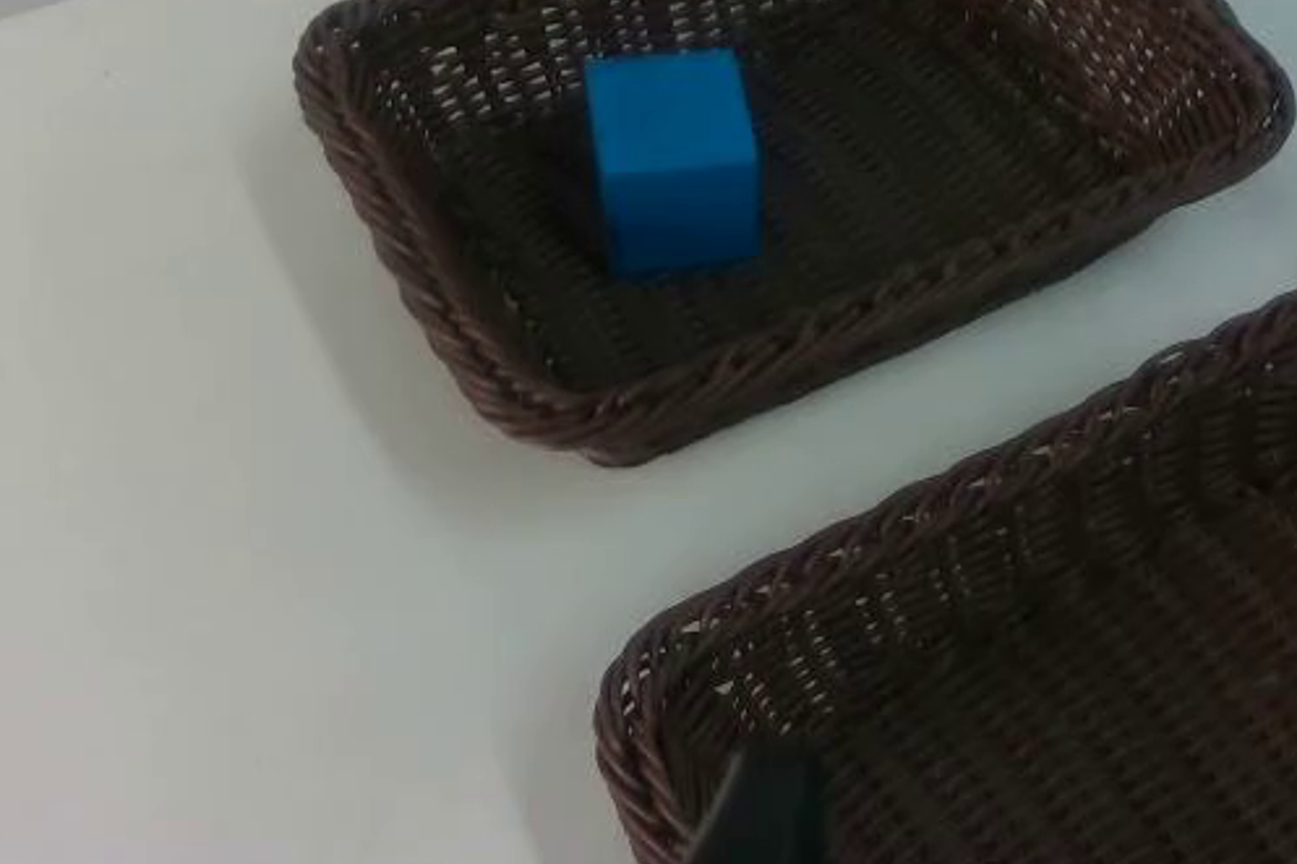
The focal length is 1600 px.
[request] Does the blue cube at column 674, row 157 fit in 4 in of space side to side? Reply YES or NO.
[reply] YES.
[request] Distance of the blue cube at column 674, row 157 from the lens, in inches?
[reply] 19.5 in.
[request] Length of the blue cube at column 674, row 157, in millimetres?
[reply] 71 mm.
